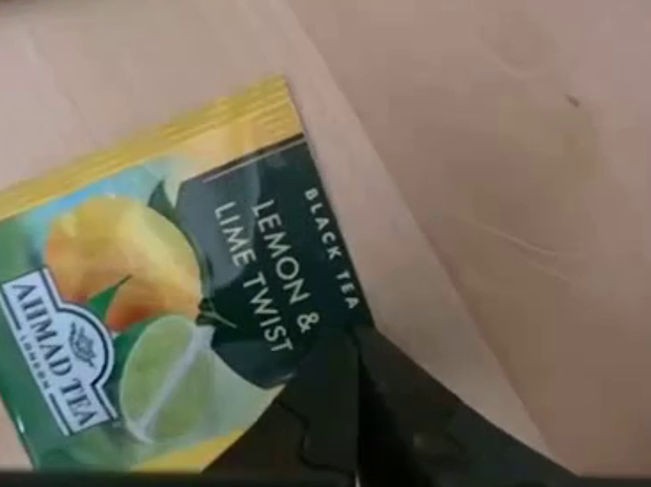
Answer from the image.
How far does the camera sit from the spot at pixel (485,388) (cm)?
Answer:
Approx. 10.5 centimeters.
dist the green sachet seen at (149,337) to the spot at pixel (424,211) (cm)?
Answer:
Approx. 5.9 centimeters.
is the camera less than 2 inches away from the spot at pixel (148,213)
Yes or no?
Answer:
No.
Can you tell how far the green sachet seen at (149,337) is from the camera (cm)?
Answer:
Approx. 11.3 centimeters.
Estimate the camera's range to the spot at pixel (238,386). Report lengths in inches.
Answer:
Approx. 4.4 inches.
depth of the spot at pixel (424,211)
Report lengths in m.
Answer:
Approx. 0.102 meters.
